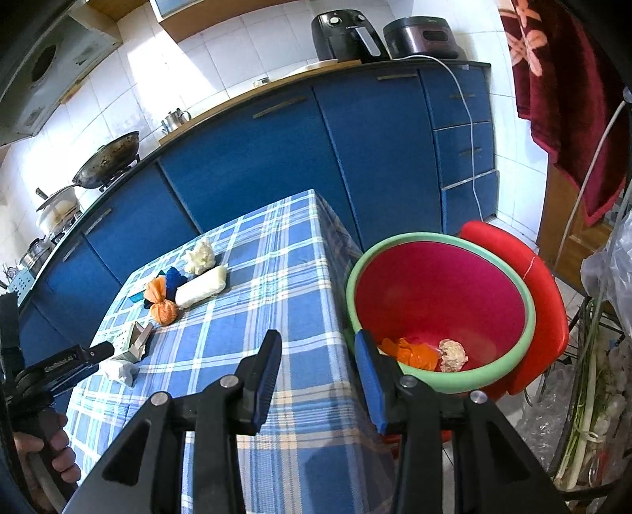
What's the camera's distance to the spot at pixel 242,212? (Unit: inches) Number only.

26.6

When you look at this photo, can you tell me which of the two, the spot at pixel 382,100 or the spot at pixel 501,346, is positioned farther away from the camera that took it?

spot at pixel 382,100

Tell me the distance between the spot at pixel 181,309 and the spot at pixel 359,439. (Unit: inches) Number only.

11.7

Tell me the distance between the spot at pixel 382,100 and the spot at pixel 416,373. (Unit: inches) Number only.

29.1

